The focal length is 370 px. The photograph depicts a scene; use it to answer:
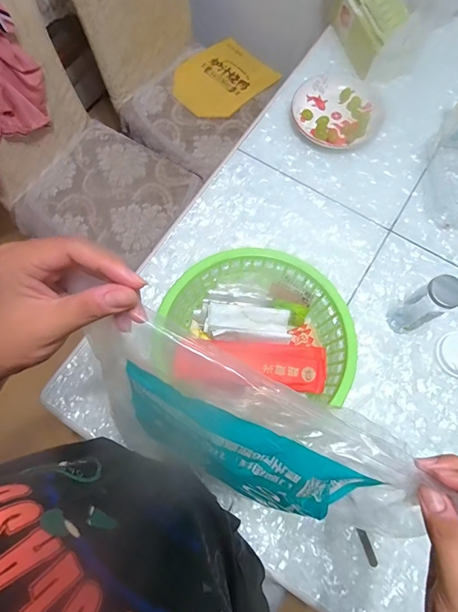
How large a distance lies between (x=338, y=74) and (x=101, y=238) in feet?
2.491

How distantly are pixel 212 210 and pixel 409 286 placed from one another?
17.09 inches

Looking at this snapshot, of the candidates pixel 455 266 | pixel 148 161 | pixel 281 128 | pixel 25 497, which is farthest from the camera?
pixel 148 161

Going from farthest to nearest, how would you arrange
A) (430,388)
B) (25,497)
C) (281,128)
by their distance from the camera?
(281,128)
(430,388)
(25,497)

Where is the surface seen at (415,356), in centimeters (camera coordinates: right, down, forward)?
(35.0, 9.4, 69.8)

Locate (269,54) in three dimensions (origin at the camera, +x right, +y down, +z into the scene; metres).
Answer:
(0.248, -1.535, 2.265)

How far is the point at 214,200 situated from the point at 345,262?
30.7cm

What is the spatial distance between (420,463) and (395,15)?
3.288 ft

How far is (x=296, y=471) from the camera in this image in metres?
0.263

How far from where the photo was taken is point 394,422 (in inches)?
26.19

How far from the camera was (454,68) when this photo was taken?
884 millimetres

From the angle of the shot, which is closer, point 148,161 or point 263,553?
point 263,553

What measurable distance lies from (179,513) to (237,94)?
1.285 meters

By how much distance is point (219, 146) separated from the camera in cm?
119.4

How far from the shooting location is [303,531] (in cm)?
61.1

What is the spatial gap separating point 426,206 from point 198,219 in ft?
1.600

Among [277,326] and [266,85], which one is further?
[266,85]

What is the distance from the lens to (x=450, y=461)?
256 mm

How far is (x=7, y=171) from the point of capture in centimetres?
107.7

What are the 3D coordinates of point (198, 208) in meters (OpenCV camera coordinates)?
(-0.066, -0.209, 0.795)

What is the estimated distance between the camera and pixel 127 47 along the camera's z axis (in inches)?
45.47

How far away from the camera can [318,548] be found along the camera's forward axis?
603mm

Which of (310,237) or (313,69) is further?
(313,69)
